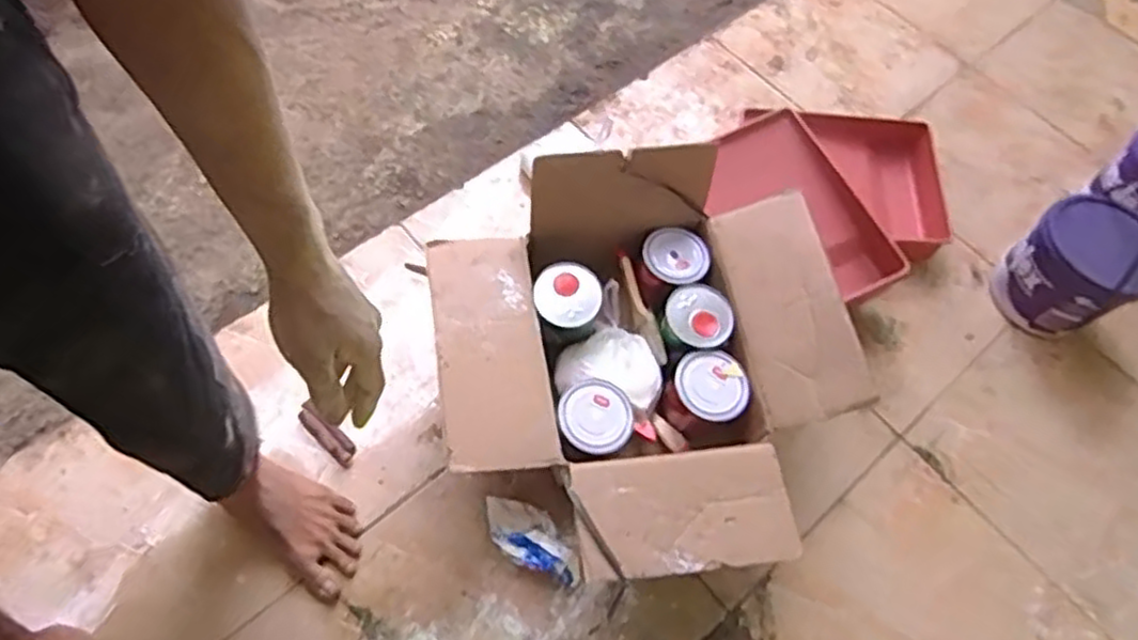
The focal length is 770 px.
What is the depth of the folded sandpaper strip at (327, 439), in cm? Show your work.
Opposite edges: (301, 407), (353, 460)
Physical size ≈ 11.0 cm
Size in the image = √((353 − 301)² + (460 − 407)²) = 74 px
Distance from the camera = focal length × physical size ÷ size in the image = 770 × 11.0 ÷ 74 = 114.5 cm
